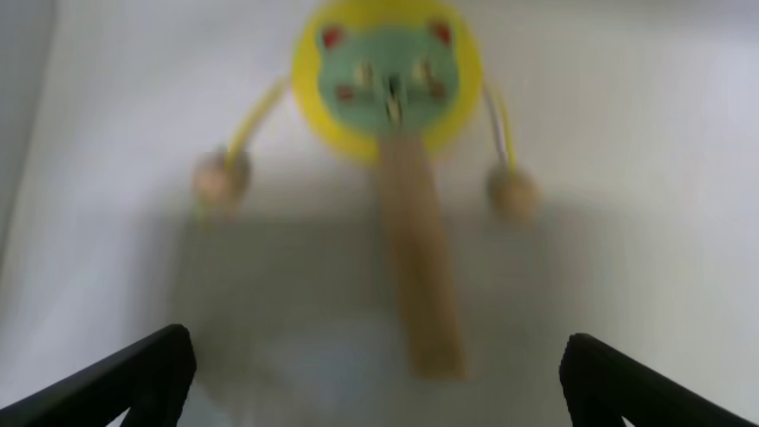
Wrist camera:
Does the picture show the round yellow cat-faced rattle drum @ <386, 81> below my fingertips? no
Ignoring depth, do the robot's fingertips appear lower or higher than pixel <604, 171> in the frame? lower
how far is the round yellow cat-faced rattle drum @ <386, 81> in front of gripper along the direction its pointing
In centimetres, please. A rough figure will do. approximately 4 cm
